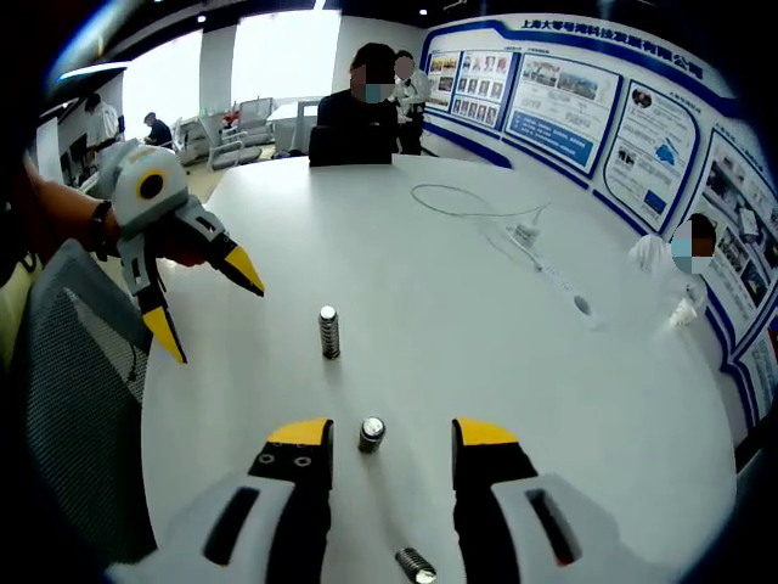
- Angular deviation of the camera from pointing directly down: 46°
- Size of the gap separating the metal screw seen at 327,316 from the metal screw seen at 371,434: 7.8 cm
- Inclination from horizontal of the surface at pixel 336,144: 86°
